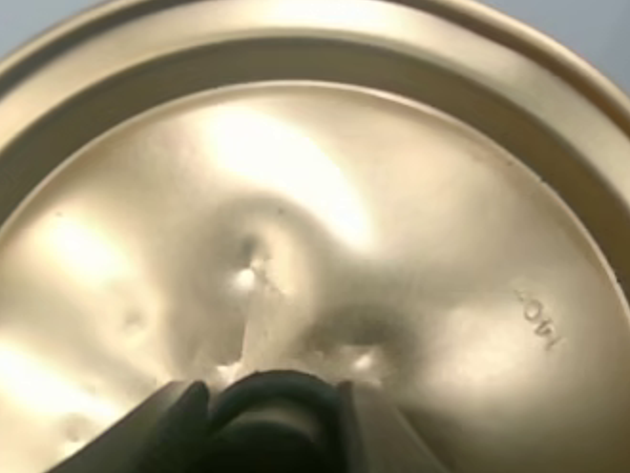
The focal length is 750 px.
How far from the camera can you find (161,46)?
5.58 inches

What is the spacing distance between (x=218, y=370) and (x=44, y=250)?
0.138ft

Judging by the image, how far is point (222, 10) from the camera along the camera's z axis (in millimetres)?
140

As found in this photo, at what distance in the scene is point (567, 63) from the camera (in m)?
0.132

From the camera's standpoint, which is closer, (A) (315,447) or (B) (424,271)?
(A) (315,447)

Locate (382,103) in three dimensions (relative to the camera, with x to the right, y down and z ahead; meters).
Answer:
(0.013, -0.026, 0.145)

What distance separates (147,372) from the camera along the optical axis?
14.4cm

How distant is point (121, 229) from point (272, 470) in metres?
0.060

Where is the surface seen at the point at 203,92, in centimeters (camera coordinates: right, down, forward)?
(-2.2, -2.9, 14.8)

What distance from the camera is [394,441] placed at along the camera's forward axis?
0.319ft

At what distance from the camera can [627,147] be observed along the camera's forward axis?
132 millimetres

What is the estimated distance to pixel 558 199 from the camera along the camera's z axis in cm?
14.0

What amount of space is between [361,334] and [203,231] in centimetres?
3.6

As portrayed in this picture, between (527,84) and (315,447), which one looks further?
(527,84)

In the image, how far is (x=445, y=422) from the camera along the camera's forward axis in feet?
0.455

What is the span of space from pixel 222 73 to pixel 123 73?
0.061 ft

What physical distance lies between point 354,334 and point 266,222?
0.090 feet

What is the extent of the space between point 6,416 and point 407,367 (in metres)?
0.078

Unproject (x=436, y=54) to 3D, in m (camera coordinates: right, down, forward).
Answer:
(0.023, -0.034, 0.137)

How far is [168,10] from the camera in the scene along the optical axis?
0.463 feet

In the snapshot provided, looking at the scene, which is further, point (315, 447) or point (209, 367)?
point (209, 367)
